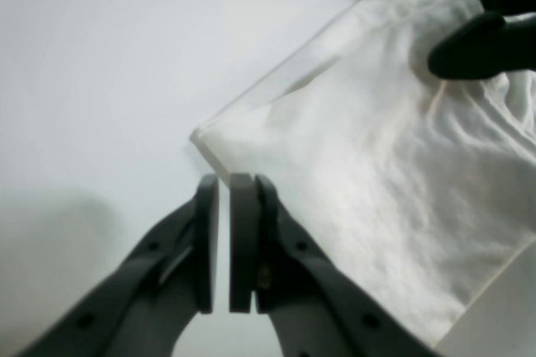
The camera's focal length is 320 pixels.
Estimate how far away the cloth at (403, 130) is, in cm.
24.5
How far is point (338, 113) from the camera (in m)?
0.22
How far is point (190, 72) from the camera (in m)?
0.23
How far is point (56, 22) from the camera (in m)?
0.22
